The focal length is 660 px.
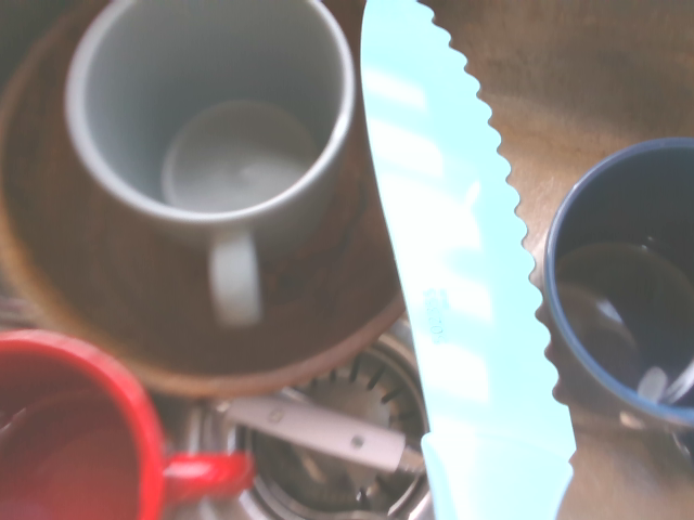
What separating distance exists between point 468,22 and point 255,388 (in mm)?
208

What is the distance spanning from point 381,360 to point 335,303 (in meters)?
0.042

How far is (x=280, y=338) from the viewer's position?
0.271 metres

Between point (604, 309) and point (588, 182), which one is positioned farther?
point (604, 309)

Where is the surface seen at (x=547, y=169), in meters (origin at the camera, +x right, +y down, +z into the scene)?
(0.091, -0.039, 0.304)

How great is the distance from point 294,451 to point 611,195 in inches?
6.73

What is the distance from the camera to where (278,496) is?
0.288m

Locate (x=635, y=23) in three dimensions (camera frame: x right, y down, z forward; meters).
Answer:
(0.138, -0.111, 0.318)

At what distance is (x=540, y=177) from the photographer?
0.303m

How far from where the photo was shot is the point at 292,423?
28.8cm

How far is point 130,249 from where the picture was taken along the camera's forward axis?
27.5cm

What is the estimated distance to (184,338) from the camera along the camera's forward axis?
0.264 m

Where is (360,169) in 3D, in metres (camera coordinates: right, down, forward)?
(0.005, -0.039, 0.299)

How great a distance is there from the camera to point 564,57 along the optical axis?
320mm

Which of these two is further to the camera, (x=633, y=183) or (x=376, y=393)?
(x=376, y=393)

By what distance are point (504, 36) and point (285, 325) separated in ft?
0.583

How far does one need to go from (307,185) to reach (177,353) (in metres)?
0.099

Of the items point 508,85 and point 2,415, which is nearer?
point 2,415

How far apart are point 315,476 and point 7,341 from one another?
0.148 meters

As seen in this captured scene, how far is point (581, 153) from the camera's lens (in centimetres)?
30.7

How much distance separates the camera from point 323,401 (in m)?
0.302
